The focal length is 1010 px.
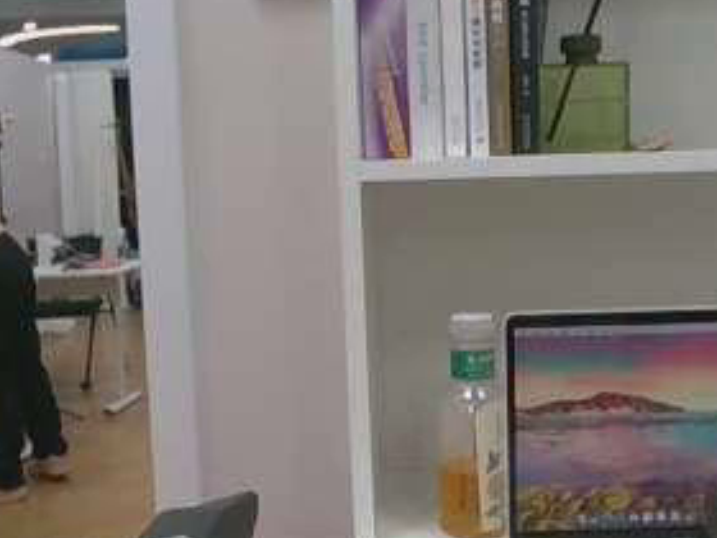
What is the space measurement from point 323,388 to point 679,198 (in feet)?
1.479

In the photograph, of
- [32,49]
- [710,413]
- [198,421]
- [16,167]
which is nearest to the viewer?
[710,413]

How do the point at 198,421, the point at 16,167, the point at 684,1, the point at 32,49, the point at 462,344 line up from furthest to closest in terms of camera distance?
the point at 32,49 > the point at 16,167 > the point at 198,421 > the point at 684,1 > the point at 462,344

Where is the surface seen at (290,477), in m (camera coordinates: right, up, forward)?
(-0.076, -0.240, 1.161)

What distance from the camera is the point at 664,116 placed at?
1.081 metres

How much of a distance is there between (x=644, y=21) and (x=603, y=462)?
0.505 metres

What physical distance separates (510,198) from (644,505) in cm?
39.3

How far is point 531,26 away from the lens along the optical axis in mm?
900

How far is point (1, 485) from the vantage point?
3550 millimetres

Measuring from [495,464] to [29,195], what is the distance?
5.309m

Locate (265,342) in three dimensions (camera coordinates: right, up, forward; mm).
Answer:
(-104, -82, 1147)

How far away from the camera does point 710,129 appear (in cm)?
107.9

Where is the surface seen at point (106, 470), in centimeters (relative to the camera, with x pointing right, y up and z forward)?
(-92.5, -74.3, 377.7)

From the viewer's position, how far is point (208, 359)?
3.779ft

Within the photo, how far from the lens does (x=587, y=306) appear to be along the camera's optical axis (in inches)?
43.55

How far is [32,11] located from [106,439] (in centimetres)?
319.7

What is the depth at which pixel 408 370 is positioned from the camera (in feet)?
3.691

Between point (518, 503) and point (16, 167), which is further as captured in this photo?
point (16, 167)

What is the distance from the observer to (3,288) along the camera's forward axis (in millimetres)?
3388

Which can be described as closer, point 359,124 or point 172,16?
point 359,124

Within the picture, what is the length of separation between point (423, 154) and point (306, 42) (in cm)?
26.6

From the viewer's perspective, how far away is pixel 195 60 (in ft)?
3.678

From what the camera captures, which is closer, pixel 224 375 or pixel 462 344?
pixel 462 344
